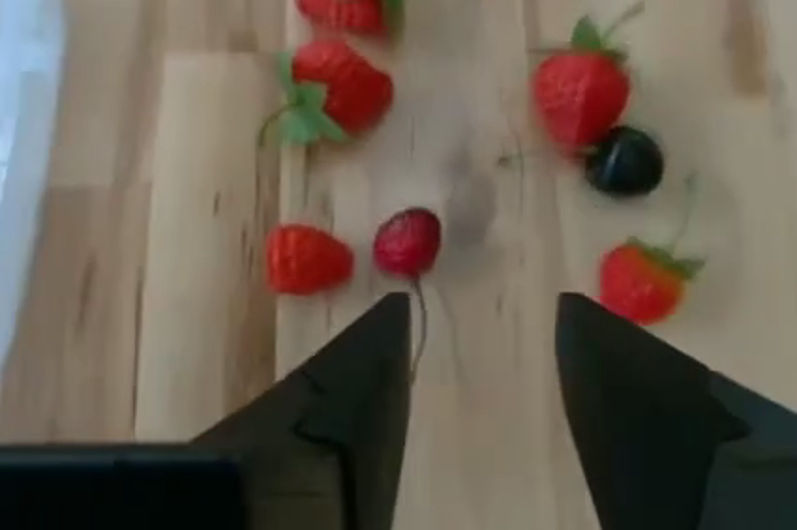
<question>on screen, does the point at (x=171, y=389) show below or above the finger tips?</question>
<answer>below</answer>
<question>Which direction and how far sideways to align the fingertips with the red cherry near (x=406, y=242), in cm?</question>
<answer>left by 2.1 cm</answer>
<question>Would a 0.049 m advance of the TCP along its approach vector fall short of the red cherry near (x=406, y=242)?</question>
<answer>yes</answer>
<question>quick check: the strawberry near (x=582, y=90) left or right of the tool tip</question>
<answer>right</answer>
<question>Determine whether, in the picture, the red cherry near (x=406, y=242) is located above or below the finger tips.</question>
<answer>above</answer>
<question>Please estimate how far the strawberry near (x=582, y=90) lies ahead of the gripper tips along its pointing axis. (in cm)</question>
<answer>~10.1 cm</answer>
